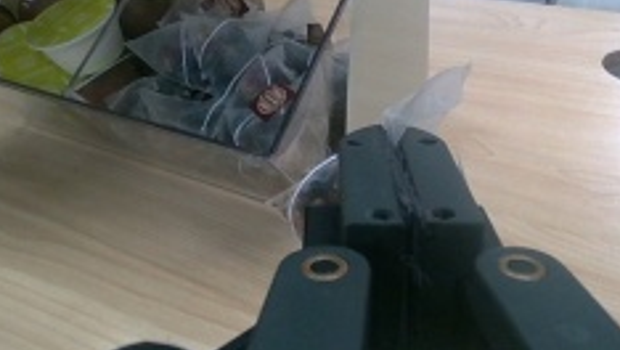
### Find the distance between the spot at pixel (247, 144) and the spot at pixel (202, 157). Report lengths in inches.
1.9 inches

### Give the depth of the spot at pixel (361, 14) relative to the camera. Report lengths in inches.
10.3 inches

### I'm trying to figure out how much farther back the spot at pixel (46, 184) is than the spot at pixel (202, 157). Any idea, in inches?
2.4 inches

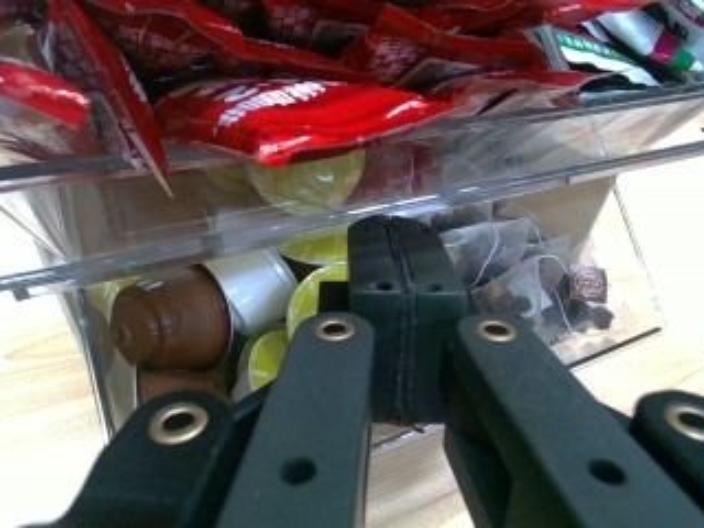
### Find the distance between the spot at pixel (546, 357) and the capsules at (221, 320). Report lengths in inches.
6.1 inches

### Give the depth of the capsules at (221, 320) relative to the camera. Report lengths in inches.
7.9 inches

